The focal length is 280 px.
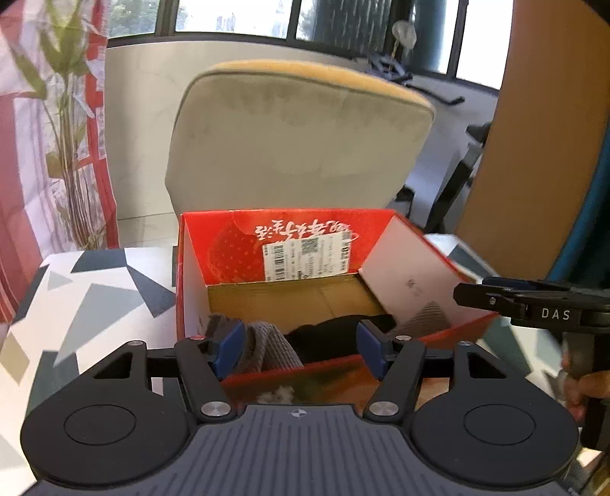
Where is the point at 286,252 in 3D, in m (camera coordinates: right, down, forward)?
(-0.018, -0.007, 0.390)

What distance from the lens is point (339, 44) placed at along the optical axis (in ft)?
4.83

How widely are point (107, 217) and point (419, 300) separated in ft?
2.56

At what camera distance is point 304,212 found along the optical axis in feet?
1.20

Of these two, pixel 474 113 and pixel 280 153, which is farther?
pixel 474 113

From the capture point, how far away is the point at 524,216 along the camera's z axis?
51.1cm

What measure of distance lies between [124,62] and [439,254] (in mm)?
1572

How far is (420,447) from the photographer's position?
0.147ft

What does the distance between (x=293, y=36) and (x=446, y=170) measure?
1.18 metres

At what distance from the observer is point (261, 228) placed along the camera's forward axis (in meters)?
0.36

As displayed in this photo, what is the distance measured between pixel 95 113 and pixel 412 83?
1.58m

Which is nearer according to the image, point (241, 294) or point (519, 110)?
point (241, 294)

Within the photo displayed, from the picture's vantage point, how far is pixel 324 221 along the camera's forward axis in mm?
382

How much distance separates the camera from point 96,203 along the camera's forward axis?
0.58 metres

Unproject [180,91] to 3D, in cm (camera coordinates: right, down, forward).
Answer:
(-61.5, -85.1, 119.1)

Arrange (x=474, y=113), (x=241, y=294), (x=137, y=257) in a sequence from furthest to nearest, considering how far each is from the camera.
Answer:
1. (x=474, y=113)
2. (x=137, y=257)
3. (x=241, y=294)

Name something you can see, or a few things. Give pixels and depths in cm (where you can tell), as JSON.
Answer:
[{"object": "red-and-white curtain", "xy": [15, 160]}, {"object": "open red cardboard box", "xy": [198, 267]}, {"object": "grey knitted cloth", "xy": [267, 347]}, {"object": "potted plant", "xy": [65, 126]}, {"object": "black cloth", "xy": [332, 336], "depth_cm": 33.4}]

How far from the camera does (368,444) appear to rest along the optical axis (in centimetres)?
4.7
